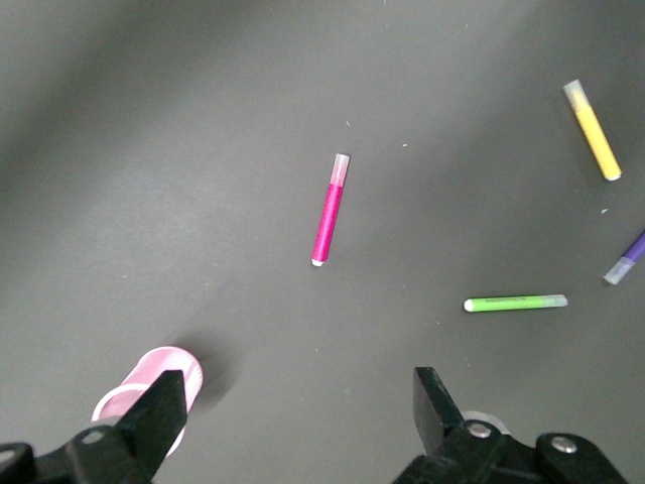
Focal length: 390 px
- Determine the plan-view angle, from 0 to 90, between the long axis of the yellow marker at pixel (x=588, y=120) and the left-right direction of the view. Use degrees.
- Approx. 59°
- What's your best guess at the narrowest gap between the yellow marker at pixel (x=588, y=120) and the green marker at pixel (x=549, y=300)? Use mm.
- Approx. 154 mm
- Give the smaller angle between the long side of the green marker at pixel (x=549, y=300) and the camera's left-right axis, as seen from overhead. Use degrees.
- Approx. 1°
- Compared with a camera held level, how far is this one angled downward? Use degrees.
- Approx. 80°
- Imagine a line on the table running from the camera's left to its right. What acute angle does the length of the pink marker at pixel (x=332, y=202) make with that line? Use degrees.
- Approx. 76°
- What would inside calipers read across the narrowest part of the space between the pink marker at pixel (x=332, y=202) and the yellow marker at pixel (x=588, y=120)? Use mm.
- Approx. 272 mm
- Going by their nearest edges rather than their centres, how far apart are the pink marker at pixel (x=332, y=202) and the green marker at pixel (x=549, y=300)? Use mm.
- Approx. 187 mm
